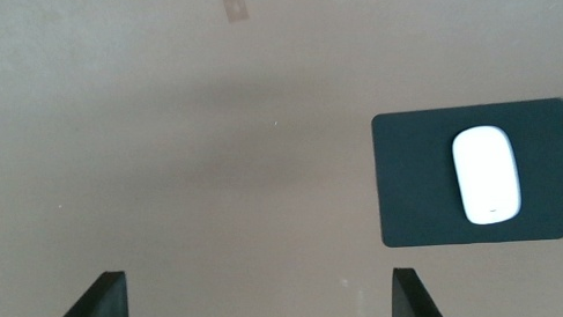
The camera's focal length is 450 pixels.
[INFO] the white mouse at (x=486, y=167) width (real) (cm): 6.2
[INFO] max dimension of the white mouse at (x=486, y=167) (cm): 10.7
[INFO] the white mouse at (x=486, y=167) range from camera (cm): 47.5
